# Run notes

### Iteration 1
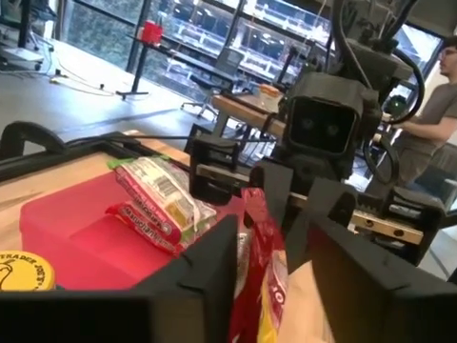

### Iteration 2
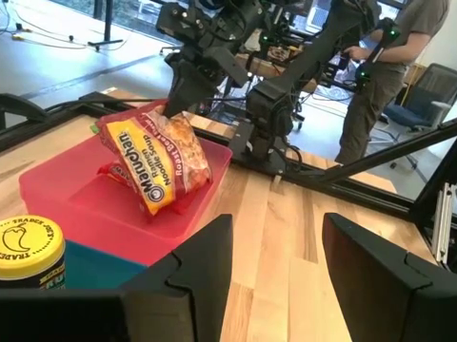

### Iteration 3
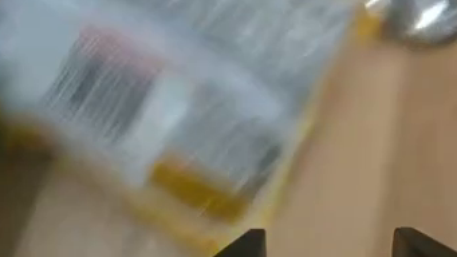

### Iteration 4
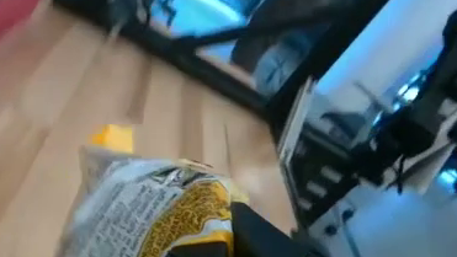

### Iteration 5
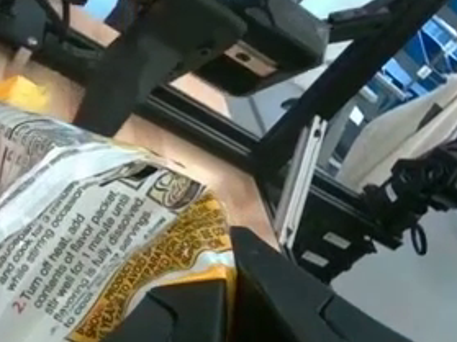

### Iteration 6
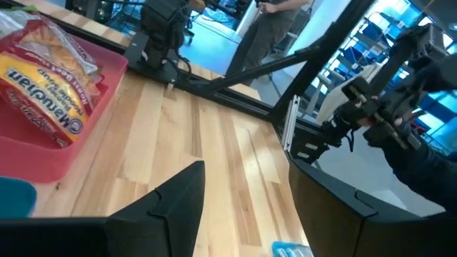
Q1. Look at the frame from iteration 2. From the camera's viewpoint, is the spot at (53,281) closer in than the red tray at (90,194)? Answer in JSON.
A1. {"value": true}

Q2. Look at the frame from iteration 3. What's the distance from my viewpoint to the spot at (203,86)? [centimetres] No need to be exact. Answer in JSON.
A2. {"value_cm": 14}

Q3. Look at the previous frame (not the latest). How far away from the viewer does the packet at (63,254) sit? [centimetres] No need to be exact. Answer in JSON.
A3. {"value_cm": 9}

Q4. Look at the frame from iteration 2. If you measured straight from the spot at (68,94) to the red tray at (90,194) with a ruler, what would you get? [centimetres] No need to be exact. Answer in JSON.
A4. {"value_cm": 256}

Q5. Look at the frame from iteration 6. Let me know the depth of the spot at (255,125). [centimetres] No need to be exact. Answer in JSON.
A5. {"value_cm": 62}

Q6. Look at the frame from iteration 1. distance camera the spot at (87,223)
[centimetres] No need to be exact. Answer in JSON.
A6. {"value_cm": 41}

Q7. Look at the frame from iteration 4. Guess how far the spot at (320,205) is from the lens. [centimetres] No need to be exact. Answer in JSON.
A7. {"value_cm": 82}

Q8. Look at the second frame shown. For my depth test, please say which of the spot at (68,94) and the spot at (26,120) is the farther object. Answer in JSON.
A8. {"value": "spot at (68,94)"}

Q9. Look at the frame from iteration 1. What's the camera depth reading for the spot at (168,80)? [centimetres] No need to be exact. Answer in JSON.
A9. {"value_cm": 454}

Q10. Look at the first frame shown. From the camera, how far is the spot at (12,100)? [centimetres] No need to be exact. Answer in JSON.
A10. {"value_cm": 285}

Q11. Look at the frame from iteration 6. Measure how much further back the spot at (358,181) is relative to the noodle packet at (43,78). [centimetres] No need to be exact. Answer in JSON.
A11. {"value_cm": 219}

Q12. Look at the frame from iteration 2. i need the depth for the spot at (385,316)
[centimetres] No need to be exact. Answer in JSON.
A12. {"value_cm": 6}

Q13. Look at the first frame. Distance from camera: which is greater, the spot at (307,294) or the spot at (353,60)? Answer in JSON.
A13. {"value": "spot at (307,294)"}

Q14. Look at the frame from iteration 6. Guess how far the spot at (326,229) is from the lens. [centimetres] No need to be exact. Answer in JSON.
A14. {"value_cm": 8}

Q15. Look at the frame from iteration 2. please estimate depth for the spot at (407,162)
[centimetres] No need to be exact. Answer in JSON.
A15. {"value_cm": 338}

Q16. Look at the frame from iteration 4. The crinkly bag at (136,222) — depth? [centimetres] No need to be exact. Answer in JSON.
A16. {"value_cm": 9}

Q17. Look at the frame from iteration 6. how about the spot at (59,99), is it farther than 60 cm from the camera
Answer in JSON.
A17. {"value": false}

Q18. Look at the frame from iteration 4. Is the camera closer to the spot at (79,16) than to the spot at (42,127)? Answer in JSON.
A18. {"value": false}

